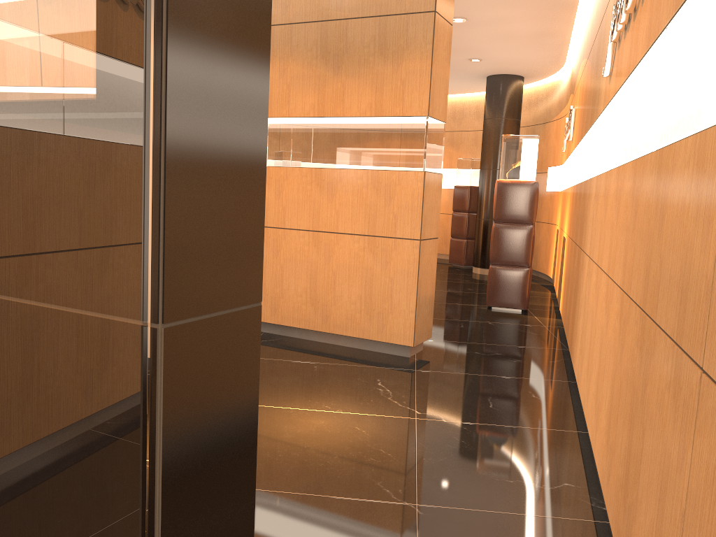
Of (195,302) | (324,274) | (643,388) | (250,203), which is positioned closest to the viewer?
(195,302)

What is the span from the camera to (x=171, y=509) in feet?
4.99

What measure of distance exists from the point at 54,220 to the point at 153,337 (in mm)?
409

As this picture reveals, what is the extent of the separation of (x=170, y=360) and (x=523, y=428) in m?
2.53

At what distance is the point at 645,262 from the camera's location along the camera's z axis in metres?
2.02

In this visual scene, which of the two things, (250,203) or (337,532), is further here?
(337,532)

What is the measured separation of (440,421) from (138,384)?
94.3 inches

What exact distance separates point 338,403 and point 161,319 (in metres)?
2.42

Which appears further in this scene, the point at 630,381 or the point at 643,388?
the point at 630,381

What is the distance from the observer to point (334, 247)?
198 inches

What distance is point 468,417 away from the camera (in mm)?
3615

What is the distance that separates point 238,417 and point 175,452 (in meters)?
0.25

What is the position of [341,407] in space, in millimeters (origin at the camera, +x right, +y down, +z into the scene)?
(-97, 823, 3657)

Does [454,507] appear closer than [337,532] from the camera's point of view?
No

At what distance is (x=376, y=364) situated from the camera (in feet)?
15.2

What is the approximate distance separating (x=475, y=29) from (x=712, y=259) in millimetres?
6946

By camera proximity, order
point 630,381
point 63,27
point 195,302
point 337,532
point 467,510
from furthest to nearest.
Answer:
1. point 467,510
2. point 337,532
3. point 630,381
4. point 195,302
5. point 63,27

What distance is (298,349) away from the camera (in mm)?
4935

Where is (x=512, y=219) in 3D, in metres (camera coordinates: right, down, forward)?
(1.75, -0.56, 7.02)

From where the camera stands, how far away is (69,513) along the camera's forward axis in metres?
1.22

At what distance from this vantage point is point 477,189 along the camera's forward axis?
37.1 feet

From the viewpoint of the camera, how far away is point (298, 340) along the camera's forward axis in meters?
5.26

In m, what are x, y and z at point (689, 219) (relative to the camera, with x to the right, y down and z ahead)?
(0.80, -0.12, 1.49)
